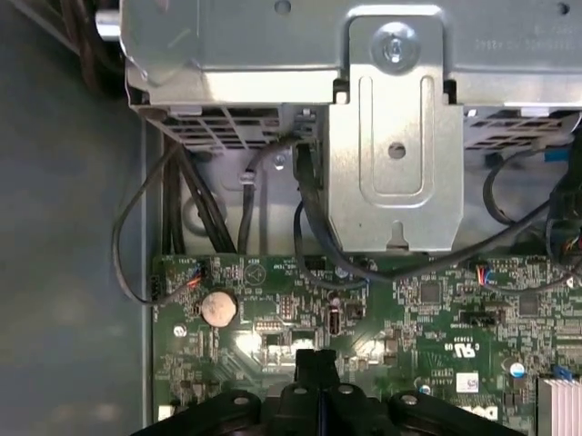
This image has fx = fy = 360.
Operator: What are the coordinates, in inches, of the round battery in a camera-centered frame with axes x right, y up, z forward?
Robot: (-1.5, -2.0, 8.0)
